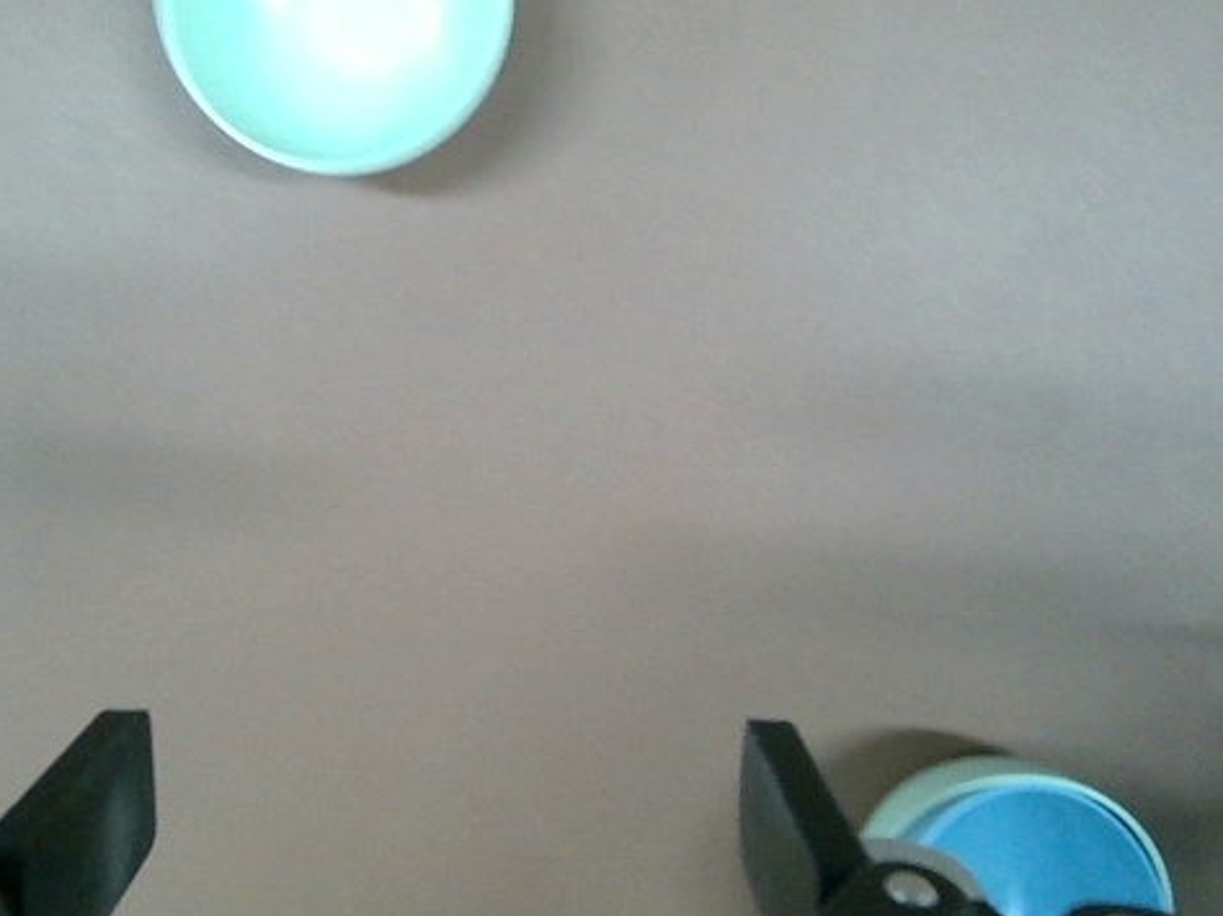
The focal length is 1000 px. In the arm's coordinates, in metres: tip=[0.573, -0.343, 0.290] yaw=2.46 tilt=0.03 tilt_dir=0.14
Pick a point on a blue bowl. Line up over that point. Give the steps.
Blue bowl: pixel (1035, 870)
Going straight down, the gripper lands at: (503, 460)
Gap right in the image: about 0.234 m
Gap up in the image: about -0.184 m
Image right, in the arm's axes = (cos(yaw), sin(yaw)) = (cos(2.46), sin(2.46)) = (-0.777, 0.630)
Image up, in the arm's axes = (-sin(yaw), cos(yaw)) = (-0.630, -0.777)
Move = gap right * image right + gap up * image up = 0.234 * (-0.777, 0.630) + (-0.184) * (-0.630, -0.777) = (-0.066, 0.290) m
Target = tip + move = (0.573, -0.343) + (-0.066, 0.290) = (0.507, -0.053) m
Distance to move = sqrt((-0.066)^2 + 0.290^2) = 0.297 m
Already lined up (within 0.02 m)? 0.297 >= 0.02, so no
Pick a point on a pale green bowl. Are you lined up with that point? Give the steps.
Pale green bowl: pixel (935, 796)
Going straight down, the gripper lands at: (503, 460)
Gap right in the image: about 0.183 m
Gap up in the image: about -0.140 m
Image right, in the arm's axes = (cos(yaw), sin(yaw)) = (cos(2.46), sin(2.46)) = (-0.777, 0.630)
Image up, in the arm's axes = (-sin(yaw), cos(yaw)) = (-0.630, -0.777)
Move = gap right * image right + gap up * image up = 0.183 * (-0.777, 0.630) + (-0.140) * (-0.630, -0.777) = (-0.054, 0.224) m
Target = tip + move = (0.573, -0.343) + (-0.054, 0.224) = (0.519, -0.119) m
Distance to move = sqrt((-0.054)^2 + 0.224^2) = 0.230 m
Lined up (within 0.02 m)? 0.230 >= 0.02, so no
